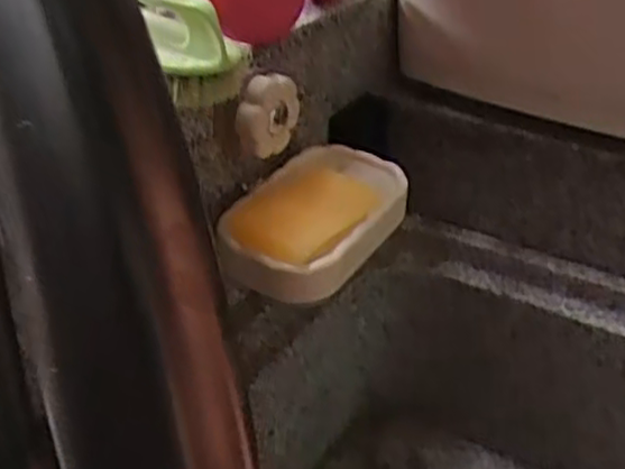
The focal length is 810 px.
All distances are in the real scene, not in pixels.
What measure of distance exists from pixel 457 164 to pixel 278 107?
217mm

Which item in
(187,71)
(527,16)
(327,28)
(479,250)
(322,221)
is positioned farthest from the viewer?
(527,16)

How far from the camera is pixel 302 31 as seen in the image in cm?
55.6

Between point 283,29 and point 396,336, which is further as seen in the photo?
point 396,336

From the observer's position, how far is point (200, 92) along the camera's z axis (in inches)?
17.41

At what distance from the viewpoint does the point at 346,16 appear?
24.38 inches

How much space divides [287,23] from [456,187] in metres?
0.226

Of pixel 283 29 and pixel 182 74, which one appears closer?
pixel 182 74

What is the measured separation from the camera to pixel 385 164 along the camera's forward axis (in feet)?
1.891

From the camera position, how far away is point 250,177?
1.828 ft

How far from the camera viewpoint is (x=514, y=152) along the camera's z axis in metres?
0.642

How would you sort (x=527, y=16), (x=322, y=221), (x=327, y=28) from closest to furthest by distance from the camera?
(x=322, y=221)
(x=327, y=28)
(x=527, y=16)

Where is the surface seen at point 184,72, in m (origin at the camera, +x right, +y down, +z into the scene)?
(-0.070, -0.088, 0.437)

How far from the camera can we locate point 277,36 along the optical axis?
0.539 m

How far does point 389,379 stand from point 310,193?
0.914 ft

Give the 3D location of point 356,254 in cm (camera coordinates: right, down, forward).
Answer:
(2.7, 1.2, 49.4)

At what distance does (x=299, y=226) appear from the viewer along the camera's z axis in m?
0.501

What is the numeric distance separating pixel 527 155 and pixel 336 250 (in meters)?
0.221

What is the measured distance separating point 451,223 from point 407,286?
0.067 metres

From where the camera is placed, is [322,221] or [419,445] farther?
[419,445]

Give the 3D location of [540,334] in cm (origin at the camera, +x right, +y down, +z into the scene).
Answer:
(18.9, 8.3, 67.2)

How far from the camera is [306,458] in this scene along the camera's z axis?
72.2 cm

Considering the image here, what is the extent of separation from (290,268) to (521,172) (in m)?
0.251
